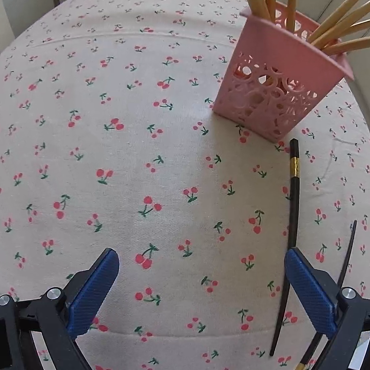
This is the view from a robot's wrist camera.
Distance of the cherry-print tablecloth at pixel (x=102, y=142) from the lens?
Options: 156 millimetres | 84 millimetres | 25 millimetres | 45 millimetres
156 millimetres
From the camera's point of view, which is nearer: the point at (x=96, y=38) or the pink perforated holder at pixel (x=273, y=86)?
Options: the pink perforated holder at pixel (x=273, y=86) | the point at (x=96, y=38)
the pink perforated holder at pixel (x=273, y=86)
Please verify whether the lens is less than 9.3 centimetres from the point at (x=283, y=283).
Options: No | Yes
No
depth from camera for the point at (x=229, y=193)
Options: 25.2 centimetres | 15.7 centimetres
15.7 centimetres
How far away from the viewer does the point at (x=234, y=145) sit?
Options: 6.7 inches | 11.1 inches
6.7 inches
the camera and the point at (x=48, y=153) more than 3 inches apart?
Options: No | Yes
Yes
